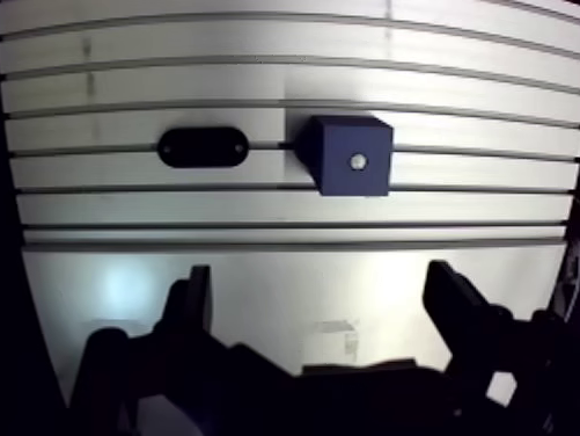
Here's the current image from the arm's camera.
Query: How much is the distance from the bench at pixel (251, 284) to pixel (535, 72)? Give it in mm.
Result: 474
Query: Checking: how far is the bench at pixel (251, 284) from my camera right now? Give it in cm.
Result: 56.4
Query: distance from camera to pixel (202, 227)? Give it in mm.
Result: 543
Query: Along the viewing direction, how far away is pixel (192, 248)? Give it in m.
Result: 0.543
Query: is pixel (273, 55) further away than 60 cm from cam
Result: No.
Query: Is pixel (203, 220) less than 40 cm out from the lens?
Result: No.
